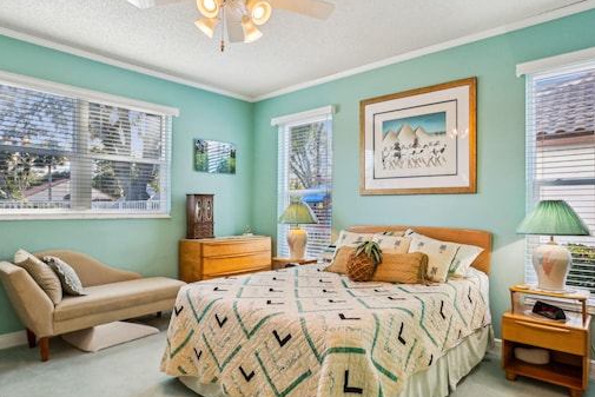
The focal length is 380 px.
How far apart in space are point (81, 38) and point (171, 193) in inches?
69.1

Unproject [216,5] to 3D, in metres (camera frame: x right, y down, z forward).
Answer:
(-0.45, -1.08, 2.18)

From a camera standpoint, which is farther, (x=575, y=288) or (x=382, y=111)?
(x=382, y=111)

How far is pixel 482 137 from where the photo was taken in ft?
10.6

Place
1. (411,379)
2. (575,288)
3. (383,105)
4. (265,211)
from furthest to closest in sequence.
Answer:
(265,211)
(383,105)
(575,288)
(411,379)

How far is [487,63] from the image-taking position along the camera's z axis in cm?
322

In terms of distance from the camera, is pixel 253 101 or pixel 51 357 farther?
pixel 253 101

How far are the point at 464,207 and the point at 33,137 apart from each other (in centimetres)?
395

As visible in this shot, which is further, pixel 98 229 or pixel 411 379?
pixel 98 229

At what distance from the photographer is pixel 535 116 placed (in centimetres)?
296

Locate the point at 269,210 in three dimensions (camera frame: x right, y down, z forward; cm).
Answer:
(-37, 16, 511)

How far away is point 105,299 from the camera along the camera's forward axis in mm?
3299

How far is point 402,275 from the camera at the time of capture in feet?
9.08

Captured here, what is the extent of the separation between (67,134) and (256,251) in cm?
230

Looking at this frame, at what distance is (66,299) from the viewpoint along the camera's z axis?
10.6 feet

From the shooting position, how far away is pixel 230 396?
2.05 m

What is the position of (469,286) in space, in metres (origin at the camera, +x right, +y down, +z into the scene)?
(1.27, 0.65, 2.73)

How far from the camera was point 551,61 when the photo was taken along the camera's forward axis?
2810 millimetres

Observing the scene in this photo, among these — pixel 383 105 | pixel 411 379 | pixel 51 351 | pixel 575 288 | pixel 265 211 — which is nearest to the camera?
pixel 411 379

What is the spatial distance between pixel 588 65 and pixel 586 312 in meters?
1.78

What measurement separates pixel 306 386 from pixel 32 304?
7.80 feet

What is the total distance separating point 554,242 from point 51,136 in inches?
171

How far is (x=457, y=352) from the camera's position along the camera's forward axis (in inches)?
98.1
